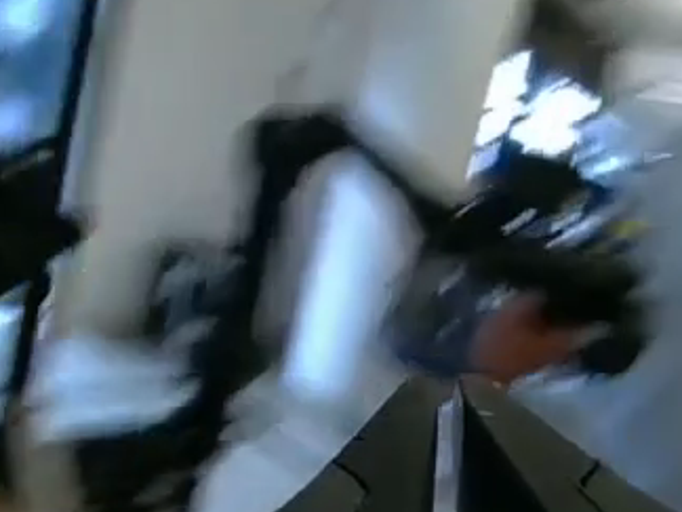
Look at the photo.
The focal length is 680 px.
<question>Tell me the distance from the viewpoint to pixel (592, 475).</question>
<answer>6.8 cm</answer>
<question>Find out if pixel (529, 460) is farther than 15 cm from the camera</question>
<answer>no</answer>
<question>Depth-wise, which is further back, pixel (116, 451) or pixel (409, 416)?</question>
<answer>pixel (116, 451)</answer>
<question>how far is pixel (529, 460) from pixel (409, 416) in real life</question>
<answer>1.8 cm</answer>
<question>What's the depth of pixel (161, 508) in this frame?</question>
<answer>79.2 cm</answer>
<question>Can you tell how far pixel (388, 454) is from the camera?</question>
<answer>7.4 cm</answer>
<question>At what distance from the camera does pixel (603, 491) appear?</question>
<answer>6.5 cm</answer>
